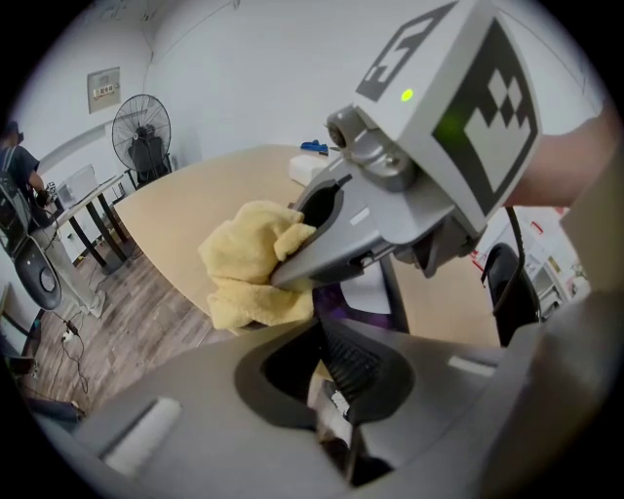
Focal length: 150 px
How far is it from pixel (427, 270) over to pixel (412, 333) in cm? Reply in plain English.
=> I'd say 8.1 cm.
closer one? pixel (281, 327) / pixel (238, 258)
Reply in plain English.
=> Pixel (281, 327) is the nearer one.
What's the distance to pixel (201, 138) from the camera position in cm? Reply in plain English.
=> Maybe 105.7 cm.
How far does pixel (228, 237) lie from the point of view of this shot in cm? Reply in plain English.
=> About 10.5 cm.
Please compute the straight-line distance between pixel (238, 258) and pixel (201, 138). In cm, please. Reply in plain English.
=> Just about 182.7 cm.
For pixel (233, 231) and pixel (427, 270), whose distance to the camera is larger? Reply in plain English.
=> Pixel (233, 231), I'd say.
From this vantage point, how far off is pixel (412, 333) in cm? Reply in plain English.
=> 11.5 cm, roughly.
